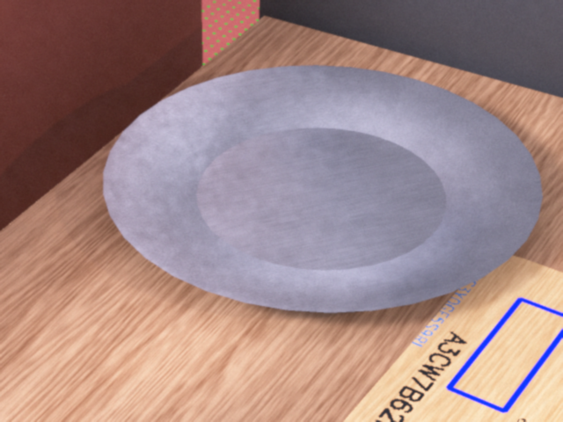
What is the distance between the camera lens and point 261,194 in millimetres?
865

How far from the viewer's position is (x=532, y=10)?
96.2 centimetres

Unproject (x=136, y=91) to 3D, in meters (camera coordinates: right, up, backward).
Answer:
(-0.104, 0.086, -1.051)

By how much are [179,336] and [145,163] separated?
5.77 inches

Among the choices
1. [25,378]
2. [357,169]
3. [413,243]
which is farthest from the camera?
[357,169]

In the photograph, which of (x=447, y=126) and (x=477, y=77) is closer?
(x=447, y=126)

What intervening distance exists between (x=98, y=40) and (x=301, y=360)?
331mm

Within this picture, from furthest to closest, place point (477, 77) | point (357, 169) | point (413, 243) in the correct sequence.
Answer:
point (477, 77) > point (357, 169) > point (413, 243)

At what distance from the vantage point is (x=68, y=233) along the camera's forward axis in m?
0.838

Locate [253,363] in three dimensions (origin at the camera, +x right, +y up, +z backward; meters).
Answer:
(-0.014, -0.078, -0.749)

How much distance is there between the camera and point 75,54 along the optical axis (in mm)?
965

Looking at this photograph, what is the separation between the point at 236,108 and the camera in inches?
36.62

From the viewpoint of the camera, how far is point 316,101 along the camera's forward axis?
94.1 centimetres

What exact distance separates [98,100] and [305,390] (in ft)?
1.152

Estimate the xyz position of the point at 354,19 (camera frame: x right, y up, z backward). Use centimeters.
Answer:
(5.2, 13.6, -103.7)

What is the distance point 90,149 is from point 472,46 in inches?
10.80

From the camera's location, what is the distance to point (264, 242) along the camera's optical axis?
827mm

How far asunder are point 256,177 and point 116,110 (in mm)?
191

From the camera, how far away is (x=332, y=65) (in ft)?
3.283

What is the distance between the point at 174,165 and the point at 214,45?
5.546ft

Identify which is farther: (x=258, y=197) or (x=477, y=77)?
(x=477, y=77)

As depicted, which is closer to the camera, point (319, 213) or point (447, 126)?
point (319, 213)

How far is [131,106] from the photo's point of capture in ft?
3.447
